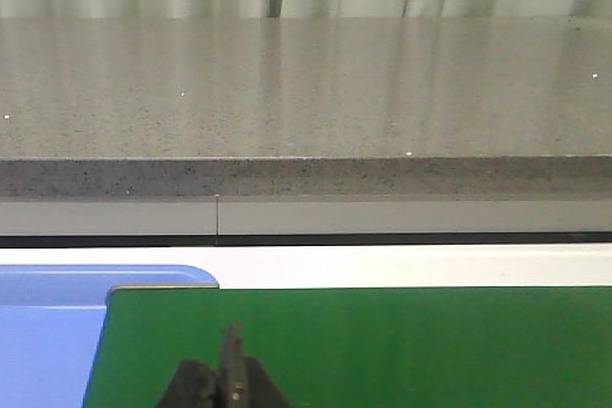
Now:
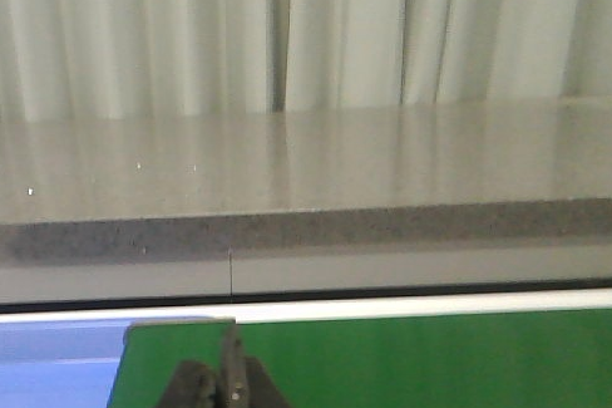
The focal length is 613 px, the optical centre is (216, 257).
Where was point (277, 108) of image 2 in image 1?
[272, 13]
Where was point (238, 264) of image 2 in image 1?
[225, 208]
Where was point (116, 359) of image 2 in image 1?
[99, 309]
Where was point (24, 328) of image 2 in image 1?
[4, 274]
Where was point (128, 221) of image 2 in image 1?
[111, 161]
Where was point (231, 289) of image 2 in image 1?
[217, 232]
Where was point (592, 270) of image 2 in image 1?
[580, 226]
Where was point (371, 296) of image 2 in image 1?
[357, 244]
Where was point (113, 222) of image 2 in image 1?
[95, 162]
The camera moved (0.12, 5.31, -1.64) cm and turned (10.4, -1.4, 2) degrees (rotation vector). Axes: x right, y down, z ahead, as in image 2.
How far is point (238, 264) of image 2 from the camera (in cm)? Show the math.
Same point in image 1: (225, 208)
Lens distortion: small
Without the rotation = (225, 208) rotated by (-10.4, 1.4, -2) degrees = (240, 319)
Disparity in y = 319 - 264 = 55 px
Pixels from centre = 319 - 257 = 62 px
Depth = (focal length · move down - pixels from centre · move ahead) / disparity = (613 · 5.31 - 62 · (-1.64)) / 55 = (3255.03 - (-101.68)) / 55 = 3356.71 / 55 = 61.0 cm
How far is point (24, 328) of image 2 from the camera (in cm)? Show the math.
Same point in image 1: (4, 274)
Lens distortion: small
Without the rotation = (4, 274) rotated by (-10.4, 1.4, -2) degrees = (19, 394)
Disparity in y = 394 - 328 = 66 px
Pixels from centre = 394 - 257 = 137 px
Depth = (focal length · move down - pixels from centre · move ahead) / disparity = (613 · 5.31 - 137 · (-1.64)) / 66 = (3255.03 - (-224.68)) / 66 = 3479.71 / 66 = 52.7 cm
